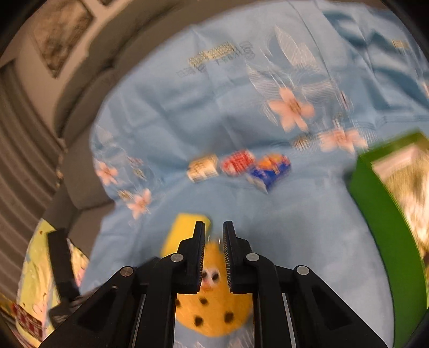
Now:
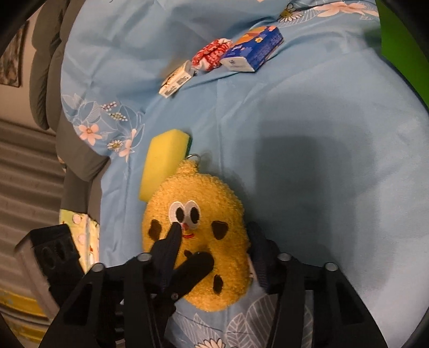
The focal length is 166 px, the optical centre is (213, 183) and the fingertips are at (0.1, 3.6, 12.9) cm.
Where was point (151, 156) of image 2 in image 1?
[179, 228]
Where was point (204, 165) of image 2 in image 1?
[222, 246]
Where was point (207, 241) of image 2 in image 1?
[223, 295]
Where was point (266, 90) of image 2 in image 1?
[271, 209]
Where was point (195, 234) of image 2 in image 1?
[214, 289]
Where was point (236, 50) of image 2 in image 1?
[260, 174]
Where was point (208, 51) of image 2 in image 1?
[237, 161]
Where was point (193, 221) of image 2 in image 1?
[214, 282]
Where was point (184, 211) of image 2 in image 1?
[207, 274]
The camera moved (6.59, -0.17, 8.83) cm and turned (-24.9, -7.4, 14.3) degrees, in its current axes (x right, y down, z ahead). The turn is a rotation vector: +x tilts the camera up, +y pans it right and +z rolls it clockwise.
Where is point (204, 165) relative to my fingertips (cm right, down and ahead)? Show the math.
Same point in image 1: (222, 246)
Lens distortion: small
Corrected for the turn = (222, 246) rotated by (24.9, 7.4, -14.3) degrees = (249, 166)
Disparity in x = 249 - 204 = 45 px
Pixels from centre = 249 - 213 = 36 px
Depth = (focal length * move right - pixels from centre * move ahead) / disparity = (166 * 6.59 - 36 * 8.83) / 45 = (1093.94 - 317.88) / 45 = 776.06 / 45 = 17.2 cm
Right of the camera = (x - centre x) * depth / focal length = (204 - 213) * 17.2 / 166 = -0.9 cm
Down from the camera = (y - centre y) * depth / focal length = (165 - 183) * 17.2 / 166 = -1.9 cm
From the fingertips = (right, down, depth) - fingertips = (-0.9, -1.9, 17.2) - (0.1, 3.6, 12.9) = (-1.0, -5.5, 4.3) cm
If I closed now, would that point be between the fingertips? no
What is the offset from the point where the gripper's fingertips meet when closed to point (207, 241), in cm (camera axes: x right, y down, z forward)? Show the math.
Same point in image 1: (223, 295)
Lens distortion: too large to triangulate
Depth by eye: about 11.5 cm
Right of the camera: about -0.5 cm
Down from the camera: about 4.3 cm
From the fingertips = (right, down, depth) - fingertips = (-0.5, 4.3, 11.5) - (0.1, 3.6, 12.9) = (-0.6, 0.7, -1.4) cm
If I closed now, would that point be between the fingertips? yes
